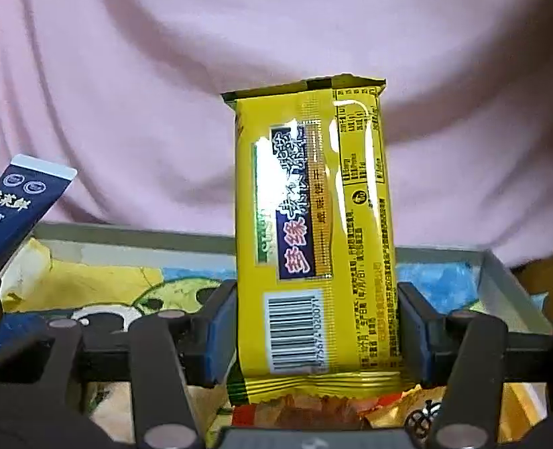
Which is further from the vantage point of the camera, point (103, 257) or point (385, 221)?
point (103, 257)

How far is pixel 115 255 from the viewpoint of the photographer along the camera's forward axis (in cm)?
36.0

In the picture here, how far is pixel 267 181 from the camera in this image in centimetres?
14.8

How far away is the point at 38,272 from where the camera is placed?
1.117 ft

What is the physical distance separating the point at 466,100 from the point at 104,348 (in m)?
0.35

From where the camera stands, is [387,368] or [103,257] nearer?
[387,368]

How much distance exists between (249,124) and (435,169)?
0.24 meters

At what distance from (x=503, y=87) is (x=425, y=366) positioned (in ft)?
1.10

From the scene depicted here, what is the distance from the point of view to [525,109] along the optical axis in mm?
364

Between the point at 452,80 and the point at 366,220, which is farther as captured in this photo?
the point at 452,80

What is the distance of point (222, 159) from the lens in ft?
1.19

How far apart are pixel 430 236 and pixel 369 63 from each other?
13.6 cm

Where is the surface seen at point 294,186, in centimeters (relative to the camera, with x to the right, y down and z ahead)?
(0.5, -1.1, 14.6)

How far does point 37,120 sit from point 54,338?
34.5cm

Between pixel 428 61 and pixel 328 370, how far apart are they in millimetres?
287

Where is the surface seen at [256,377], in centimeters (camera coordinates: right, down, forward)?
(-0.6, 4.3, 13.5)

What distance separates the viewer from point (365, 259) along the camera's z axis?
5.43 inches

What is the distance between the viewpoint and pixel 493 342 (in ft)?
0.27

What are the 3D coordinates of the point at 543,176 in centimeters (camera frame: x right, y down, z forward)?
(21.2, -3.5, 35.4)

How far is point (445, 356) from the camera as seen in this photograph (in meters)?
0.10

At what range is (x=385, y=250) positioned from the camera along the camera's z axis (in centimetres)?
13.8
